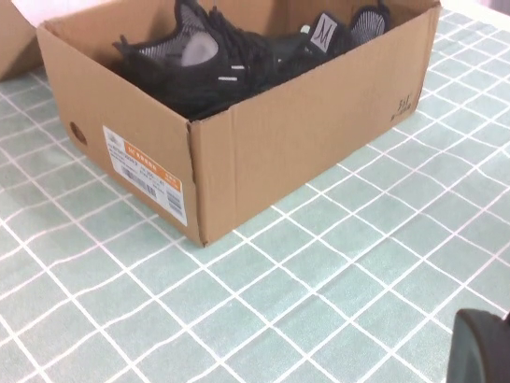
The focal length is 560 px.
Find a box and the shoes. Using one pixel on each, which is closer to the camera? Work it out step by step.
Box: pixel (294, 131), depth: about 46.2 cm
Shoes: pixel (220, 61), depth: about 51.1 cm
Comparison: 46.2 < 51.1
Closer: box
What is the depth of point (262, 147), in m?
0.440
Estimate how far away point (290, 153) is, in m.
0.474
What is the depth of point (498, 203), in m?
0.497
